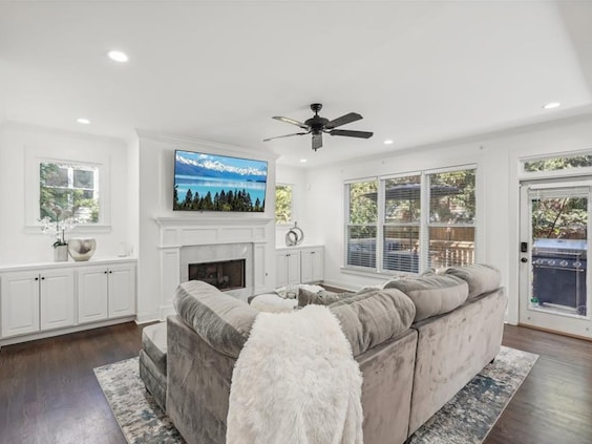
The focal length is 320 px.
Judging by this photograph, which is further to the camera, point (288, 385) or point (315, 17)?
point (315, 17)

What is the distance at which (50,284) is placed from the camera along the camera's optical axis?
365 centimetres

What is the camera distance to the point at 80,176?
14.2 ft

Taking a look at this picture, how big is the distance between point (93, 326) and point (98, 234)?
1.28m

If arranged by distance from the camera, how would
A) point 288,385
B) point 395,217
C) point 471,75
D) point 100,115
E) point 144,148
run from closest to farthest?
point 288,385 < point 471,75 < point 100,115 < point 144,148 < point 395,217

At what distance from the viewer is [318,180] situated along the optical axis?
701cm

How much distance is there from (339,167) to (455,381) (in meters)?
4.75

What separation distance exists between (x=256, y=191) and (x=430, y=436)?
4.06 m

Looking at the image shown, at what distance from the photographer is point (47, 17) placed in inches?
74.5

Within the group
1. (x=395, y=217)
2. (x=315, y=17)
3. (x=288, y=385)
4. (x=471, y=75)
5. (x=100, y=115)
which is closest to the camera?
(x=288, y=385)

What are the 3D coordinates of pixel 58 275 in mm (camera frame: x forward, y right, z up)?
(3696, -2855, -642)

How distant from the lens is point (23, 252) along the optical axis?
12.8ft

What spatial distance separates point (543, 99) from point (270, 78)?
2770 mm

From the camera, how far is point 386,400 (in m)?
1.72

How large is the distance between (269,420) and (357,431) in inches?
15.6

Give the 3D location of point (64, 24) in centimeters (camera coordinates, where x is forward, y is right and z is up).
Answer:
(196, -147, 125)

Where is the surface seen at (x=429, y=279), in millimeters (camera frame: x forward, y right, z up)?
(2305, 939, -408)

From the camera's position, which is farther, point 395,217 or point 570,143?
point 395,217

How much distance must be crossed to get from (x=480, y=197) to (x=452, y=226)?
579 mm

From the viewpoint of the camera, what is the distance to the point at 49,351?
332 cm

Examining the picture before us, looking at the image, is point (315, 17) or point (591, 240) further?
point (591, 240)

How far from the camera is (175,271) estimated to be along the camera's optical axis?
14.8ft

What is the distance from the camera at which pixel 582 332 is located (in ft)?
13.0
